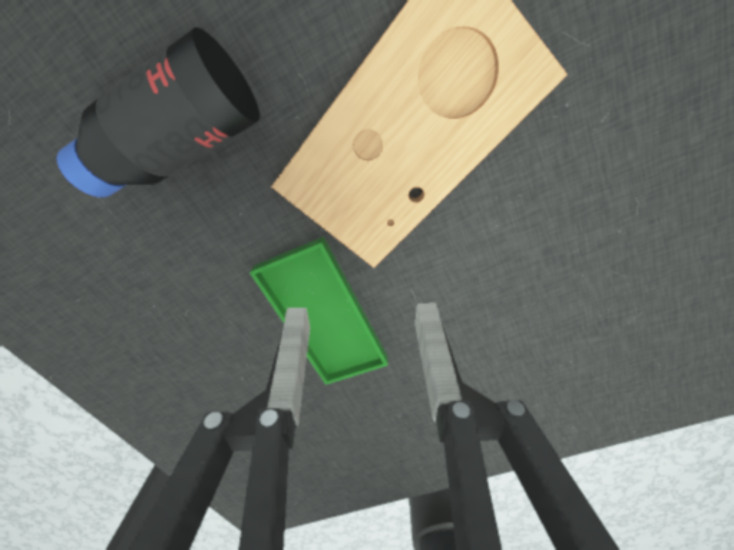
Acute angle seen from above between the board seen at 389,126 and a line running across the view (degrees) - 49 degrees
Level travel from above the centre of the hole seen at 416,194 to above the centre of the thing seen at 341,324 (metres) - 0.114 meters
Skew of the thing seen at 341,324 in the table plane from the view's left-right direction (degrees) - 66 degrees
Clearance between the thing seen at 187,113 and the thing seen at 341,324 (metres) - 0.075 meters
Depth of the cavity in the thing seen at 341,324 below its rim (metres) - 0.008 meters
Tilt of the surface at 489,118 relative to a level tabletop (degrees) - 0 degrees
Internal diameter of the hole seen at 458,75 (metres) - 0.041 meters
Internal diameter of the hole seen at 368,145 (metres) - 0.017 meters
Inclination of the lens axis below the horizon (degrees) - 61 degrees
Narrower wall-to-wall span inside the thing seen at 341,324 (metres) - 0.051 meters
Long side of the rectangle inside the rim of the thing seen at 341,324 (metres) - 0.110 meters
